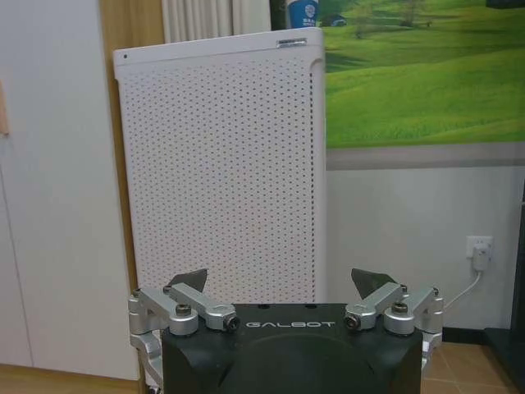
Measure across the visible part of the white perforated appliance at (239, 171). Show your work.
True size: about 54.2 cm
Edge pixels: (128, 182), (324, 163)
Size in pixels = sqrt((324 - 128)^2 + (182 - 163)^2) = 197 px
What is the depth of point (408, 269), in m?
1.266
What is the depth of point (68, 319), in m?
1.025
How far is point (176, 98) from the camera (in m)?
0.839
